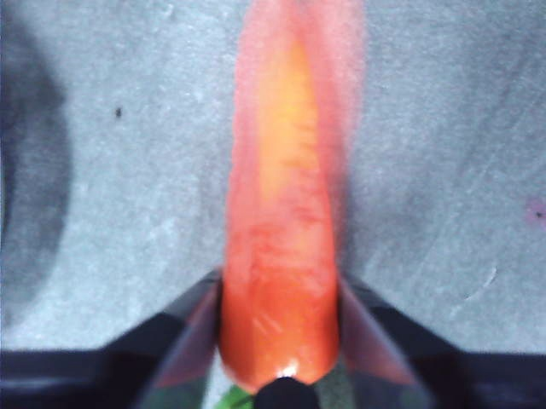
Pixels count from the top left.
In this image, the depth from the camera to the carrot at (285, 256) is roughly 0.11 m.
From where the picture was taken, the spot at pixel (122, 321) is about 0.10 m away.
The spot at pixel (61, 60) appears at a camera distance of 0.16 m.
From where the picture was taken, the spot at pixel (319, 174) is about 0.12 m away.
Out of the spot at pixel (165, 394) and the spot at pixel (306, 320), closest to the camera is the spot at pixel (165, 394).
